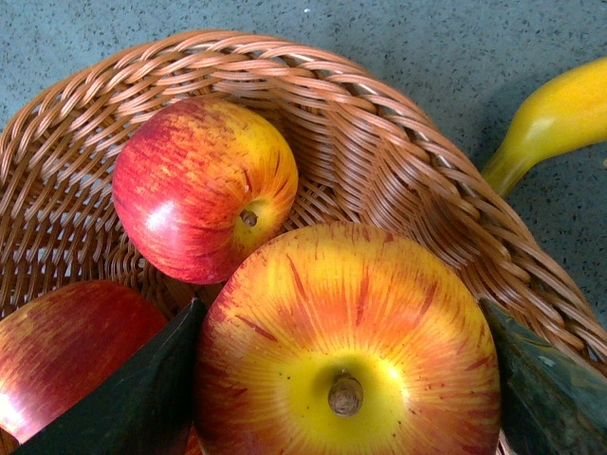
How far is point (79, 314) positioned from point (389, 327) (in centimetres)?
12.1

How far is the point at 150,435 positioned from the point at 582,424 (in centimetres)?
7.5

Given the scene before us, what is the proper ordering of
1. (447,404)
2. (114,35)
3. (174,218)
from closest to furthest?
(447,404)
(174,218)
(114,35)

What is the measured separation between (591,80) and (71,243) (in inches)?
10.40

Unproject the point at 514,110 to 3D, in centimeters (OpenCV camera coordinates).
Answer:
(11.4, -6.6, 20.3)

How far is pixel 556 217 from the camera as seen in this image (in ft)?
0.627

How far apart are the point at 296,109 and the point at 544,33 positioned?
15.5 centimetres

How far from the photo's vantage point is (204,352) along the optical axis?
0.262ft

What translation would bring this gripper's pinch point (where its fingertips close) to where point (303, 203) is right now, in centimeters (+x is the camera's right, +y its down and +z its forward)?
(-0.8, -3.6, 9.1)

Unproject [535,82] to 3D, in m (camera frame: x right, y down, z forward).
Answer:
(0.126, -0.082, 0.204)

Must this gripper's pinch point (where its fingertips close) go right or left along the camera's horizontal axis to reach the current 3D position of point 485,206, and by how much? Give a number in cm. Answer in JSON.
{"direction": "right", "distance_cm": 5.2}

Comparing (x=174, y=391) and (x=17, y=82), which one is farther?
(x=17, y=82)

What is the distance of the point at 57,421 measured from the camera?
0.060 meters

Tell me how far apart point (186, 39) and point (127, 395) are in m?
0.144

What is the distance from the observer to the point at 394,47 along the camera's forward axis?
22.0 centimetres

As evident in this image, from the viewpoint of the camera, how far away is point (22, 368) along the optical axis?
122 millimetres

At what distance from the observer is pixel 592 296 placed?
0.599 ft

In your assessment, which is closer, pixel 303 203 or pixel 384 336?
pixel 384 336

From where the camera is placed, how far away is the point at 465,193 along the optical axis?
0.130 m

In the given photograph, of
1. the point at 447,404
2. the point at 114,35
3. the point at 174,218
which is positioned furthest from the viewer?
the point at 114,35

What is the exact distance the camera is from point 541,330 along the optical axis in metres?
0.124

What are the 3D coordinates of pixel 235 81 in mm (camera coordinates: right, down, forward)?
(-29, -65, 162)

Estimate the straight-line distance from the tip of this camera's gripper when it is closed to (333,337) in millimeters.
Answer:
29

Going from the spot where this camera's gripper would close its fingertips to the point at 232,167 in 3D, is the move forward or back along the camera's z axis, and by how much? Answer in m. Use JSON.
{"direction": "forward", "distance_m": 0.028}

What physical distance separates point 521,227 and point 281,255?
88 mm

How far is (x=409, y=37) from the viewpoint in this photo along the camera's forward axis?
0.220m

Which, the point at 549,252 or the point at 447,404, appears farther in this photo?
the point at 549,252
